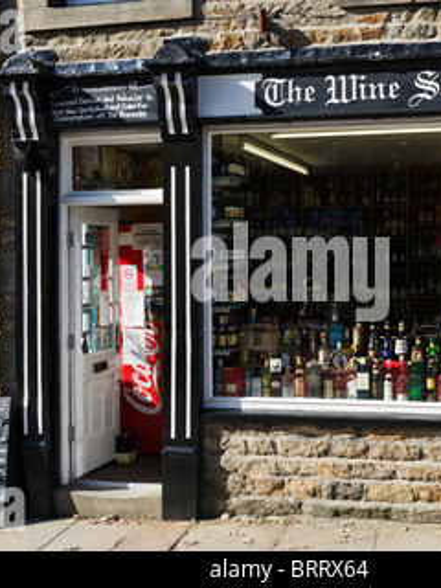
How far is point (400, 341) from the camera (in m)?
6.883
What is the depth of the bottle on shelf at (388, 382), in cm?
669.1
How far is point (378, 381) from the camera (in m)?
6.730
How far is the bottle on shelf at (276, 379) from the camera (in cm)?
690.6
